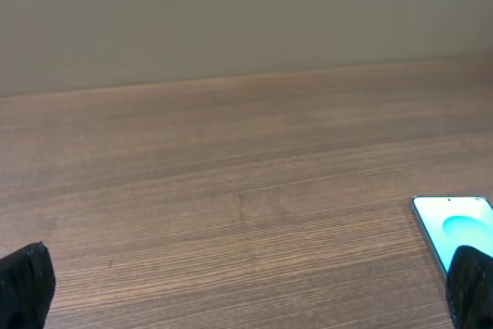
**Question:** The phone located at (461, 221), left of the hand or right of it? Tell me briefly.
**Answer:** The answer is right.

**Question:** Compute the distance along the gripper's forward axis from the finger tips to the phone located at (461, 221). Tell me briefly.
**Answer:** 0.201 m ahead.

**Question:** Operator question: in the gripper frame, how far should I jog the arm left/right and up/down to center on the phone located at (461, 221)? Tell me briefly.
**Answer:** It's 0.174 m right and 0.155 m down.

